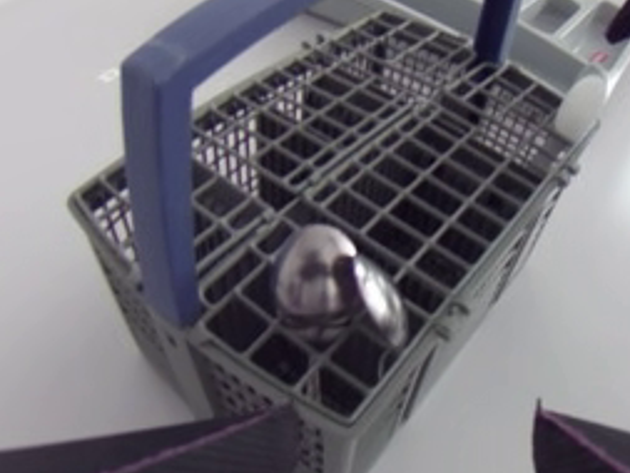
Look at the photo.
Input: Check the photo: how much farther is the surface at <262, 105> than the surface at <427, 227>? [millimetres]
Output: 36
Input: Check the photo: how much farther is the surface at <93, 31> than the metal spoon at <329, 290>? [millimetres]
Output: 365
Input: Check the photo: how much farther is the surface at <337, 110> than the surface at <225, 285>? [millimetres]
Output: 62
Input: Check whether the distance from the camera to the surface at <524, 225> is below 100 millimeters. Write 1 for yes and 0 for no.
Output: 0
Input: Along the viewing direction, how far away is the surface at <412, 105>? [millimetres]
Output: 258
